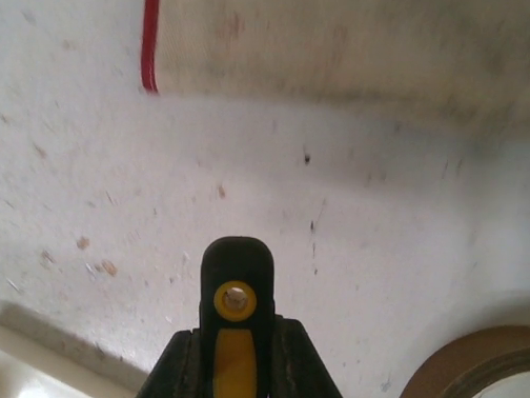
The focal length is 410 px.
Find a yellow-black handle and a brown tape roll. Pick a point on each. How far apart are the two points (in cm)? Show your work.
Yellow-black handle: at (237, 264), depth ≈ 8.1 cm
Brown tape roll: at (494, 354), depth ≈ 14.9 cm
Offset in the image plane ≈ 10.6 cm
Depth offset = 14.9 − 8.1 = 6.8 cm
Distance = √(offset in the image plane² + depth offset²) = √(10.6² + 6.8²) = 12.6 cm
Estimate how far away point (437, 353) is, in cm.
16.6
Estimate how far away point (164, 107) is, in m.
0.159
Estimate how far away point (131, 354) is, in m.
0.167
